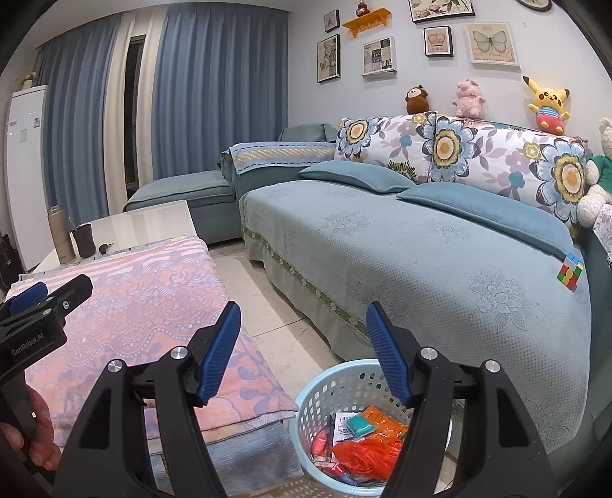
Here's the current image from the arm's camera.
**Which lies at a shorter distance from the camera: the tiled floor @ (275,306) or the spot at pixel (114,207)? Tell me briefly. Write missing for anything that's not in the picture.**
The tiled floor @ (275,306) is nearer.

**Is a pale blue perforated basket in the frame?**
yes

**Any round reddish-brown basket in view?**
no

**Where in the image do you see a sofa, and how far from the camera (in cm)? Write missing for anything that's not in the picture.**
(420,261), 44.3 centimeters

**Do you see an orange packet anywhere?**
yes

